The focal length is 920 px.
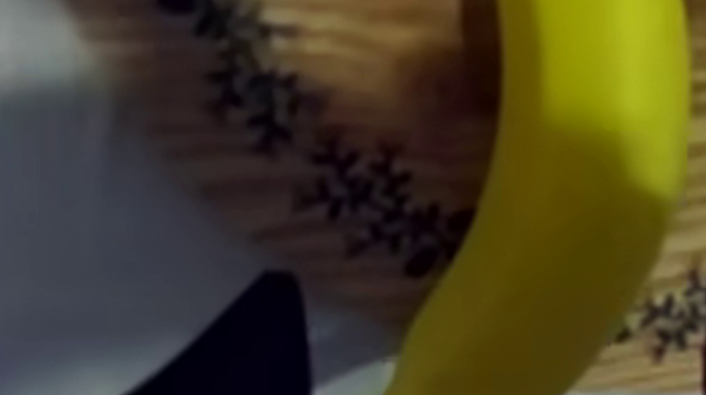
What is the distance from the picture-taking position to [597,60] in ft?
0.498

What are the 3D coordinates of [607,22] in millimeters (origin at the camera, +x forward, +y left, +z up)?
(150, -43, 30)

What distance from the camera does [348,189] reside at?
0.188 meters

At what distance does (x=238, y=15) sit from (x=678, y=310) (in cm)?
11.7

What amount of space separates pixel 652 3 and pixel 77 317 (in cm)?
14.3

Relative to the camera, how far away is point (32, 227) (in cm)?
19.9

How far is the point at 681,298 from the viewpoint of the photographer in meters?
0.201

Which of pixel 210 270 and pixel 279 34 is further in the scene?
pixel 210 270

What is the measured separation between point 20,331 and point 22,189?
36 millimetres

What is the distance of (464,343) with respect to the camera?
17.5 centimetres

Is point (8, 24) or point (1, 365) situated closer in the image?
point (8, 24)

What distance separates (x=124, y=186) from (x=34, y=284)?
0.034 m

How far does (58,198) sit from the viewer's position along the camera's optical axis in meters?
0.197

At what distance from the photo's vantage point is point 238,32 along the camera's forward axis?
0.584ft

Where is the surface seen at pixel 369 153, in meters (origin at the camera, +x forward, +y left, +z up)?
(0.187, -0.003, 0.009)

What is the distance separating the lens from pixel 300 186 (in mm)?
187

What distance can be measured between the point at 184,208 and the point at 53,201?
0.098 feet

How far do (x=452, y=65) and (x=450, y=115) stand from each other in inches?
0.40

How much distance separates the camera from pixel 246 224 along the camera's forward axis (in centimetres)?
18.9

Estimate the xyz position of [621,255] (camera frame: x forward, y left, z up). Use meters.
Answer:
(0.163, -0.049, -0.011)

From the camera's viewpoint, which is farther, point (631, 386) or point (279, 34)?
point (631, 386)
